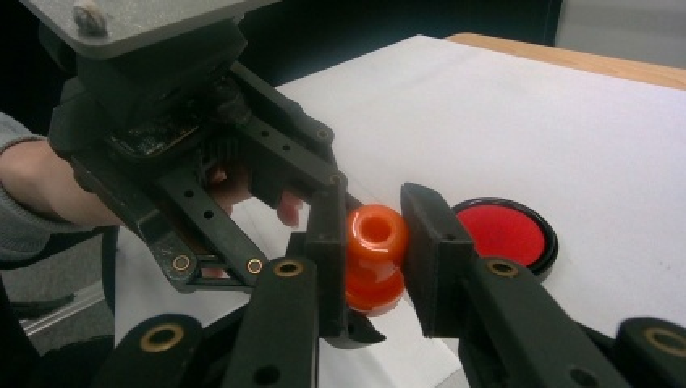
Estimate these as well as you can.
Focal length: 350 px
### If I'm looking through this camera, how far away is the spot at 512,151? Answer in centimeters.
29.4cm.

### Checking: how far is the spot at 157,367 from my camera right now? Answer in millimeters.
49mm.

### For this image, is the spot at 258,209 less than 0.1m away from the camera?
No.

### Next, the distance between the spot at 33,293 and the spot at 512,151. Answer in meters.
1.554m.

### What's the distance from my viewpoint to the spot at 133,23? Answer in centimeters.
7.1cm.

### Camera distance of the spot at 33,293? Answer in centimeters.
120.0cm.

